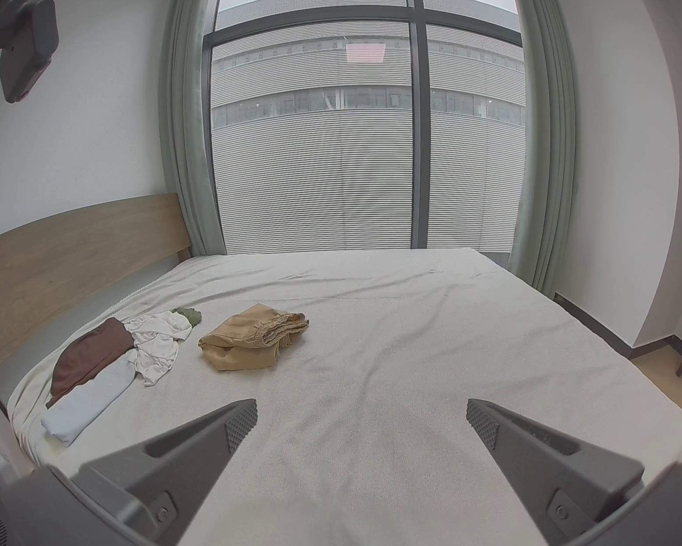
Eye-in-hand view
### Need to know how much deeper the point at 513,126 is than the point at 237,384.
~63.4 centimetres

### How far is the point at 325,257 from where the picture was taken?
~129.2 centimetres

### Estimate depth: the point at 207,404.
~39.1 centimetres

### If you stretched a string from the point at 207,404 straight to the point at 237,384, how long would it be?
~7.9 centimetres

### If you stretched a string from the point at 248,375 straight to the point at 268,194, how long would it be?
~129.9 centimetres

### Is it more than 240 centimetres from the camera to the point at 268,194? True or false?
False

